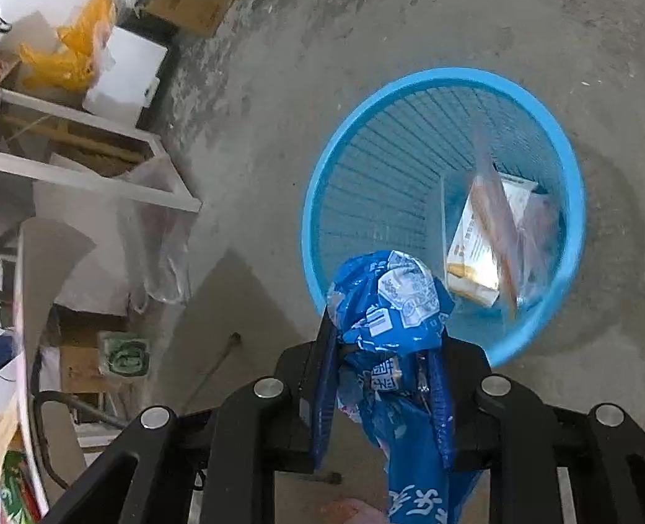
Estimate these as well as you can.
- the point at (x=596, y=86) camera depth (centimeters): 33.3
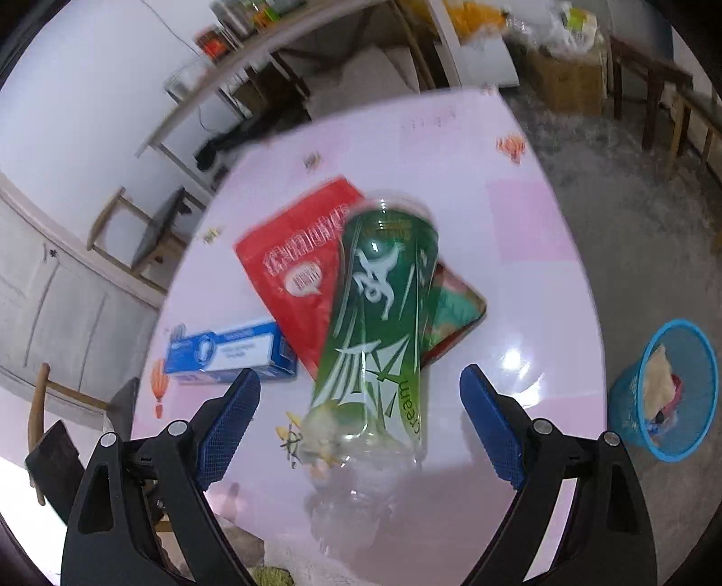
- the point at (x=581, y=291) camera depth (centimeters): 15.1
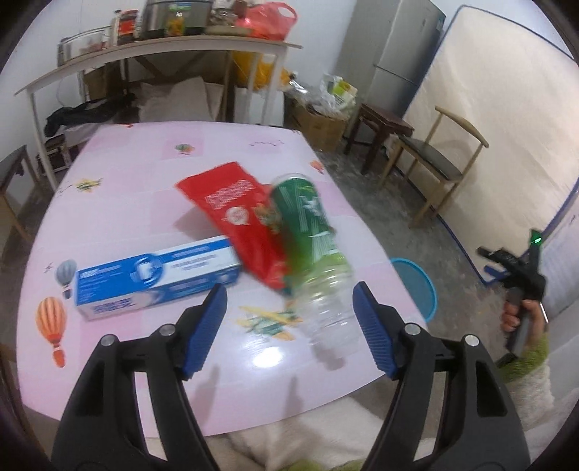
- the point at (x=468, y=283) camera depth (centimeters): 100.4
